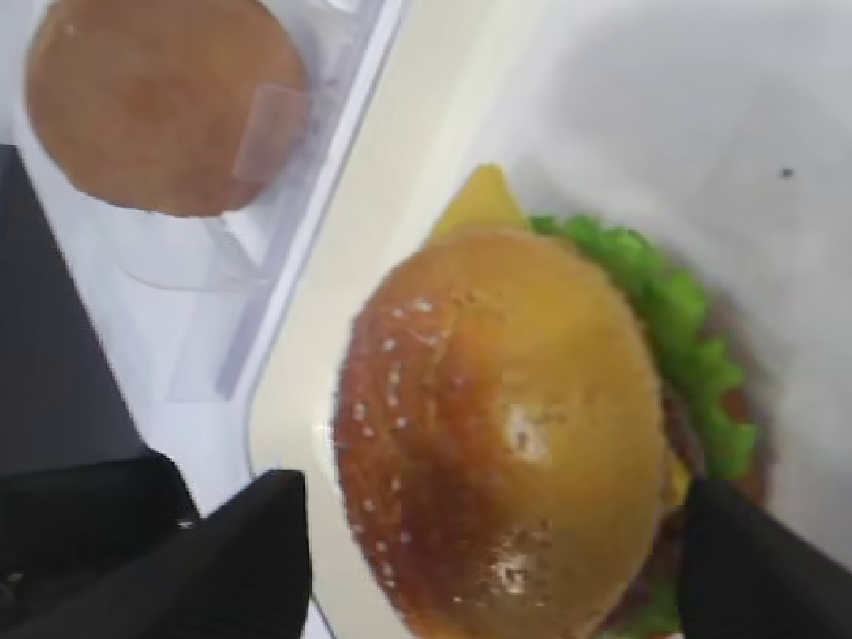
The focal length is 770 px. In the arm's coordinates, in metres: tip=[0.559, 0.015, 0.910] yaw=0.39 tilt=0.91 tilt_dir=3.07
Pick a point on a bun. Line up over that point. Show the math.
Bun: pixel (145, 90)
Spot straight below the gripper: (503, 512)
Error right in the image ≈ -0.199 m
Error up in the image ≈ 0.114 m
Image right, in the arm's axes = (cos(yaw), sin(yaw)) = (cos(0.39), sin(0.39)) = (0.925, 0.380)
Image up, in the arm's axes = (-sin(yaw), cos(yaw)) = (-0.380, 0.925)
Move = error right · image right + error up · image up = -0.199 · (0.925, 0.380) + 0.114 · (-0.380, 0.925) = (-0.227, 0.030) m
New position = tip + move = (0.559, 0.015) + (-0.227, 0.030) = (0.332, 0.045) m
Distance to move = √((-0.227)² + 0.030²) = 0.229 m
Already lined up (within 0.02 m)? 0.229 ≥ 0.02, so no
